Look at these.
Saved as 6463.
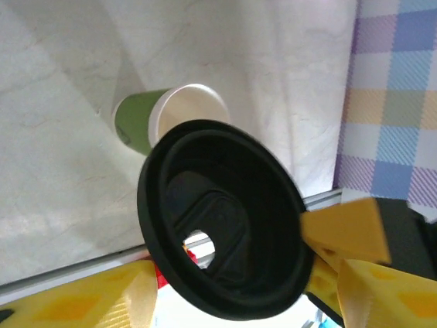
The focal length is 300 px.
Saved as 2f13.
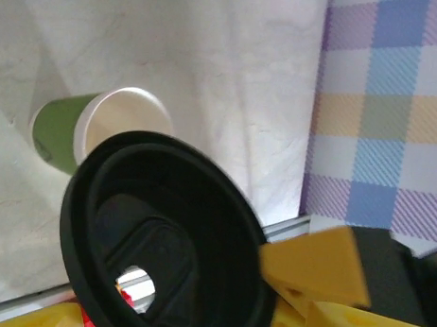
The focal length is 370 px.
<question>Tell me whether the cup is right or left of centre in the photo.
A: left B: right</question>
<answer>A: left</answer>
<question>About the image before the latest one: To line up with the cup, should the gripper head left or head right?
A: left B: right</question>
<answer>A: left</answer>
